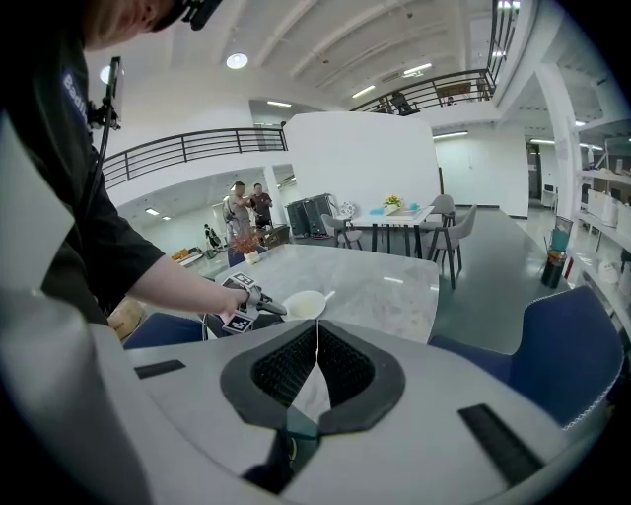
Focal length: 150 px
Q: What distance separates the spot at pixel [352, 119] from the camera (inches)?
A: 105.0 inches.
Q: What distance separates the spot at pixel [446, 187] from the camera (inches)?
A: 137.1 inches.
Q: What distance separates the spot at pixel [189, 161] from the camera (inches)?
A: 104.4 inches.
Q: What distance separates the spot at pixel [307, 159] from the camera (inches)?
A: 155.8 inches.
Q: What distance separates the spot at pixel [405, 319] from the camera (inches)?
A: 12.6 inches.
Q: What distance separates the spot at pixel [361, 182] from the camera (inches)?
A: 123.3 inches.
